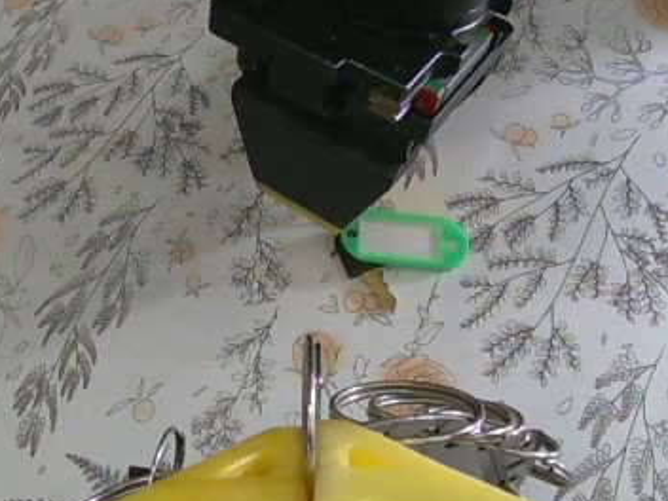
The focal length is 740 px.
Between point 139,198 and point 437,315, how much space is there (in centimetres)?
13.4

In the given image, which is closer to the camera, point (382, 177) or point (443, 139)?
point (382, 177)

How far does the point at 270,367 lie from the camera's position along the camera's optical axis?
0.275 m

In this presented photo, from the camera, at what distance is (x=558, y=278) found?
283mm

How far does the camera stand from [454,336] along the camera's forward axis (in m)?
0.275

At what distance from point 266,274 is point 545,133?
0.130 metres

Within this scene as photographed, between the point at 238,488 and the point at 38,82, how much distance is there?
317 millimetres

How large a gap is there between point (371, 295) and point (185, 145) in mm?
108

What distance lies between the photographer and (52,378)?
279 mm

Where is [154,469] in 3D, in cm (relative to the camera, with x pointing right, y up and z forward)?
(-6.1, -7.4, 25.5)

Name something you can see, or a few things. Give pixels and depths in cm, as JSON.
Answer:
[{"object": "brass blade", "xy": [380, 291], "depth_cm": 28.5}]

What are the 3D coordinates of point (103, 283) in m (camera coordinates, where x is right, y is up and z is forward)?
(-0.093, -0.013, 0.295)

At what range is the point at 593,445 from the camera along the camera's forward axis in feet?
0.840

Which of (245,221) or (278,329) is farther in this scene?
(245,221)

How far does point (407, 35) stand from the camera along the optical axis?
0.645 feet

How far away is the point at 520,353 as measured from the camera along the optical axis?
0.271 meters

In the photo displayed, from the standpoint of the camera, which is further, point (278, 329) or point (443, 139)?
point (443, 139)

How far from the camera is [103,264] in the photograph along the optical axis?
299 mm
